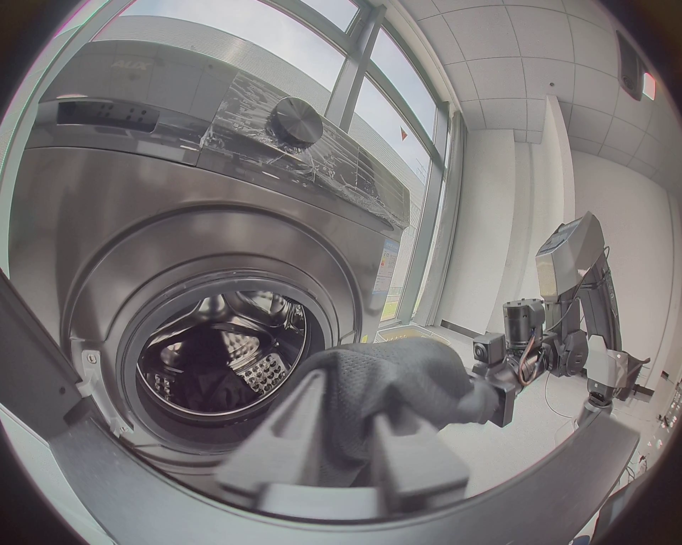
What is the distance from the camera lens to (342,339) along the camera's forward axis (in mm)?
338

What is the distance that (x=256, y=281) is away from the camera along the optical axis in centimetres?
19.4

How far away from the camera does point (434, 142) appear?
180.0 cm

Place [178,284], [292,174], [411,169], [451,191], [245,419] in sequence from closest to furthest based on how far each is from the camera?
[178,284]
[292,174]
[245,419]
[411,169]
[451,191]

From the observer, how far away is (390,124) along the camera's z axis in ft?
4.04

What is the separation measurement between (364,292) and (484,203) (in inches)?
100.59

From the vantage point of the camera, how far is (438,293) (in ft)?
6.98

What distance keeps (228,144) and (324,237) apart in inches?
6.01

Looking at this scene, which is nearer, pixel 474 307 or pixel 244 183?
pixel 244 183

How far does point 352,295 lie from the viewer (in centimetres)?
32.3

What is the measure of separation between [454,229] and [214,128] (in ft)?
8.26

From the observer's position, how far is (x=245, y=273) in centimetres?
18.5

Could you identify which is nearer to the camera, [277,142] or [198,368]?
[277,142]

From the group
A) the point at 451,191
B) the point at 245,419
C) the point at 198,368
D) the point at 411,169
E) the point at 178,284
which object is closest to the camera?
the point at 178,284

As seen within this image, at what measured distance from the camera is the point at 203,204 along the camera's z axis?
133mm

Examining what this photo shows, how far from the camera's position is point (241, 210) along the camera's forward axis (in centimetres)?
16.5

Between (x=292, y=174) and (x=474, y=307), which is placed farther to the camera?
(x=474, y=307)

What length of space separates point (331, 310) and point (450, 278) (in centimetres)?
239.9

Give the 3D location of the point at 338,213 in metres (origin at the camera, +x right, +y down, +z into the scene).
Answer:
(-0.004, -0.079, 0.243)

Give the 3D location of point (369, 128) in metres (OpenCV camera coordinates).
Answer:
(0.202, -1.020, 1.098)

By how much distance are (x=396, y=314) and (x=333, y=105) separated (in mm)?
2087

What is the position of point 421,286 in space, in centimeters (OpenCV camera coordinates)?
(97.3, 17.0, 212.9)

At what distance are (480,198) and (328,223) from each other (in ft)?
8.66
